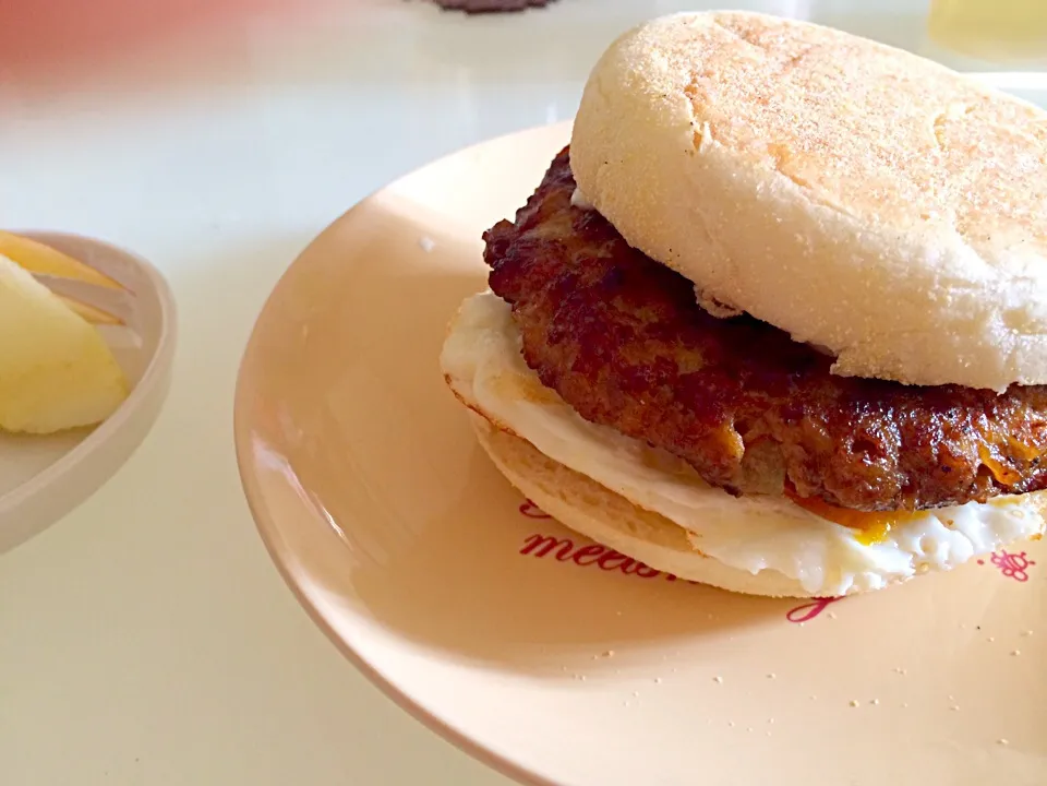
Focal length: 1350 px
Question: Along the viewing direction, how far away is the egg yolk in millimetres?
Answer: 226

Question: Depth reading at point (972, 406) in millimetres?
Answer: 213

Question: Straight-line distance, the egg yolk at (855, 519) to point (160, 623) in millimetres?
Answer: 126

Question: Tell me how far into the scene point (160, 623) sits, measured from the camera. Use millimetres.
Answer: 249

